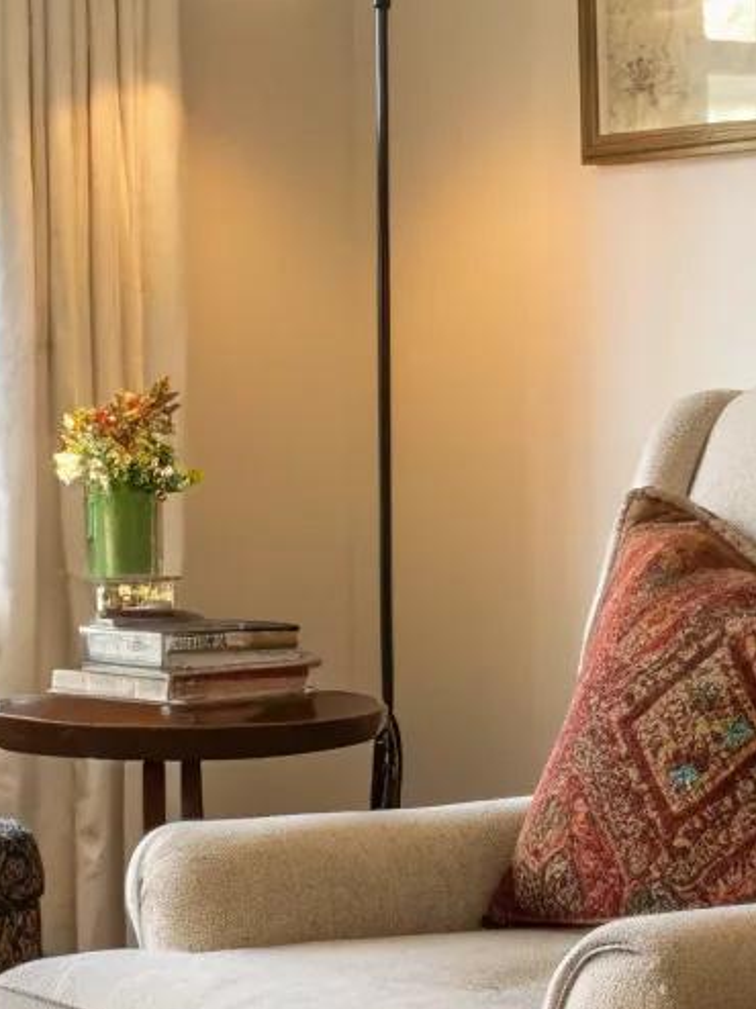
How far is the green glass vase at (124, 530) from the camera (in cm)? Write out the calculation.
Edges: (120, 483), (120, 587)
Physical size ≈ 13.4 cm
Apparent size = 587 - 483 = 104 px
Focal length ≈ 2950 px
Distance = focal length * physical size / apparent size = 2950 * 13.4 / 104 = 380.1 cm
